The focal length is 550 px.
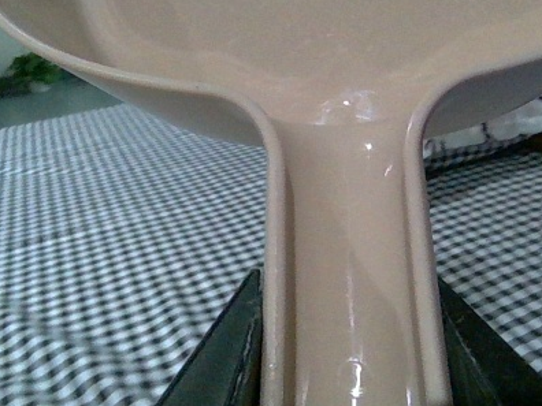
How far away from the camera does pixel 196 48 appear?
0.560ft

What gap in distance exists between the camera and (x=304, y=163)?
0.337 feet

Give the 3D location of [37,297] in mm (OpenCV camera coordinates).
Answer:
(-286, 115, 687)

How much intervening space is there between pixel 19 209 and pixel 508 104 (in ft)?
3.048

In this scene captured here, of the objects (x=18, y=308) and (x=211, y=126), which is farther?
(x=18, y=308)

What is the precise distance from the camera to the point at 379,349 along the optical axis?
8.3 cm

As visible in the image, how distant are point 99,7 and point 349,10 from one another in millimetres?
84

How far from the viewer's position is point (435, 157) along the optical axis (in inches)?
35.45

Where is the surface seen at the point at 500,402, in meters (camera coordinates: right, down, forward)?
(0.029, 0.025, 0.068)

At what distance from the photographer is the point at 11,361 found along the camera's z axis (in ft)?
1.880

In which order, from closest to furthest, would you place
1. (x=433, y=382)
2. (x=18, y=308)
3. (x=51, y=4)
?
(x=433, y=382), (x=51, y=4), (x=18, y=308)

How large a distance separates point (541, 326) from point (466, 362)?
0.538 meters

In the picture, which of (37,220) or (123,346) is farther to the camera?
(37,220)

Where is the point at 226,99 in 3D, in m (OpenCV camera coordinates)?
(-0.008, -0.019, 0.097)

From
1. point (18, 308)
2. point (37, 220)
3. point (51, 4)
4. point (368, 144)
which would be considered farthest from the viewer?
point (37, 220)

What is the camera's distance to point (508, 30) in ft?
0.506

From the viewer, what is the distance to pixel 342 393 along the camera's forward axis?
8.2 cm

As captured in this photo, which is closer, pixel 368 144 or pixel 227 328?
pixel 227 328

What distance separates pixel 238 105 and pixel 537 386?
2.50 inches

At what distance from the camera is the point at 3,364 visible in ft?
1.868

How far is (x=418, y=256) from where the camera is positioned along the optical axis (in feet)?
0.274

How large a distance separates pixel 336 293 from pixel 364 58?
0.299 ft

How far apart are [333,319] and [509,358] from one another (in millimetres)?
26
